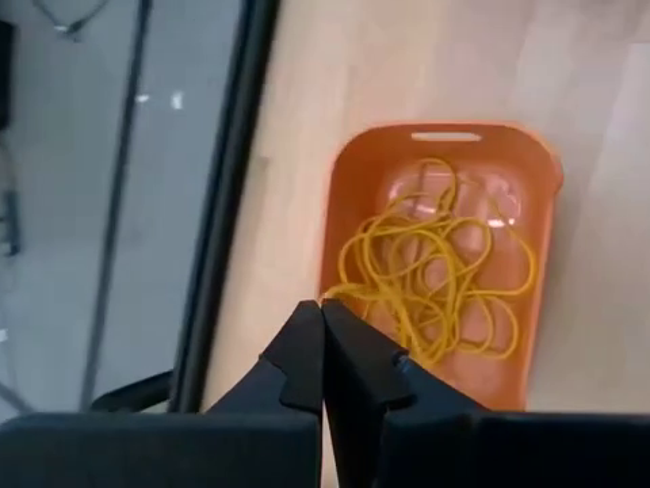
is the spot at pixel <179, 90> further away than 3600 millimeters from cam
no

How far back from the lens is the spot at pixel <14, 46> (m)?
1.821 meters

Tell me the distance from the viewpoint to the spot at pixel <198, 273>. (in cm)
31.6 centimeters

